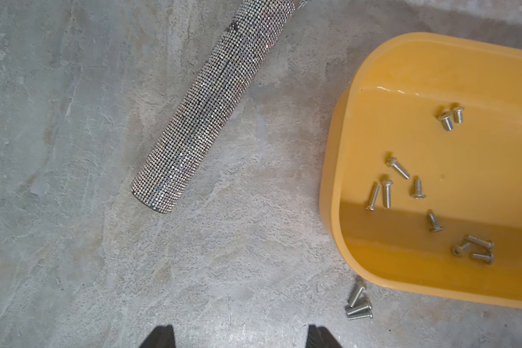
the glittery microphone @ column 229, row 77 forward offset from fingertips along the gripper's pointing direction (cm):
15.4
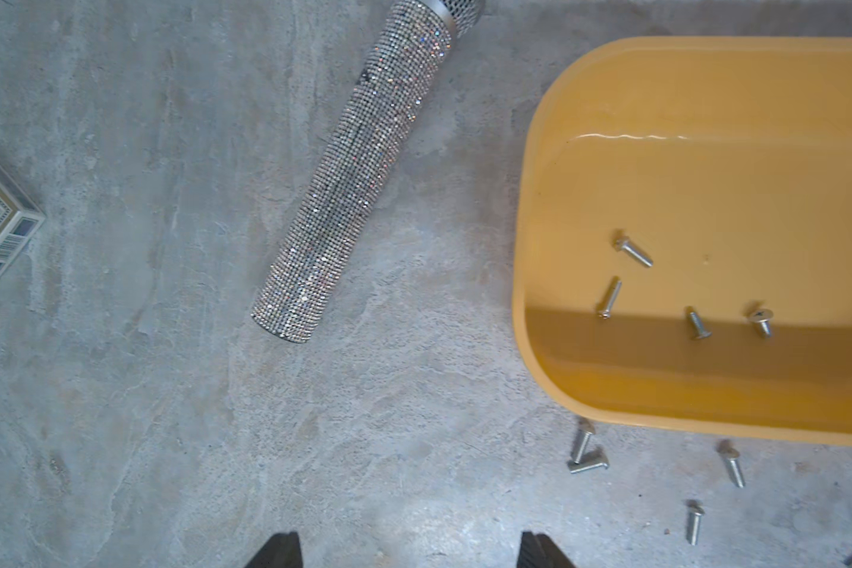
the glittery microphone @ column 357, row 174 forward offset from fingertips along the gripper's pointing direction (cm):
16.4
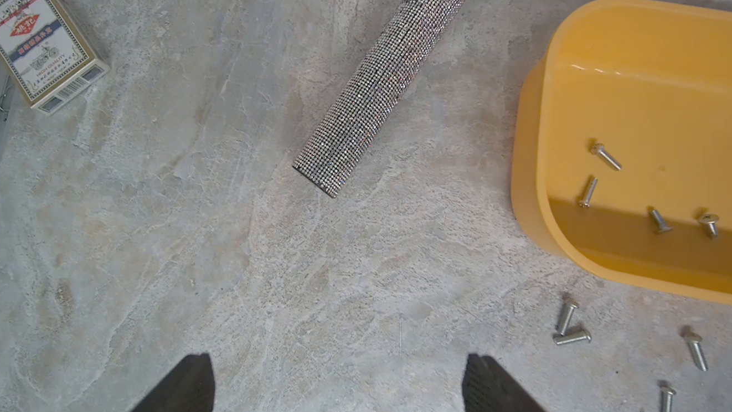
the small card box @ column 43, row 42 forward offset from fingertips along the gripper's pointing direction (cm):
22.5
